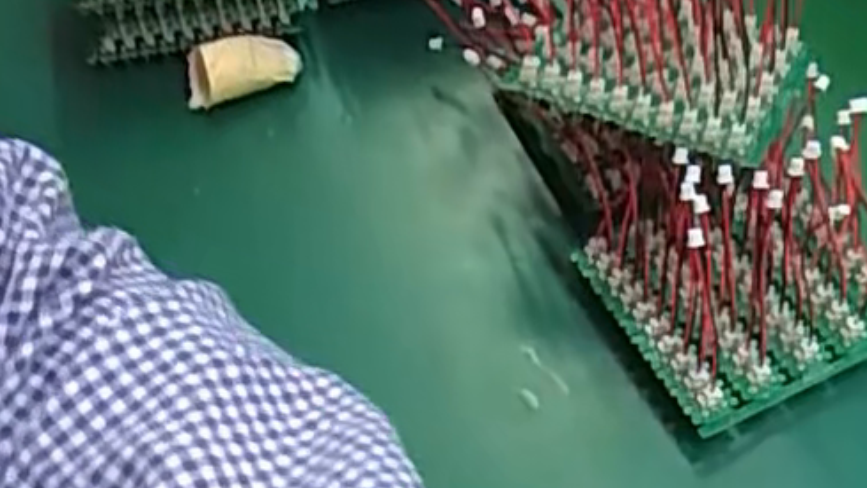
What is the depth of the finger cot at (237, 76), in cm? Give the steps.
Opposite edges: (189, 90), (300, 55)
True size ≈ 4.5 cm
Size in the image = sqrt((300 - 189)^2 + (90 - 55)^2) = 116 px
Focal length ≈ 1130 px
Distance from the camera = focal length * true size / size in the image = 1130 * 4.5 / 116 = 43.8 cm
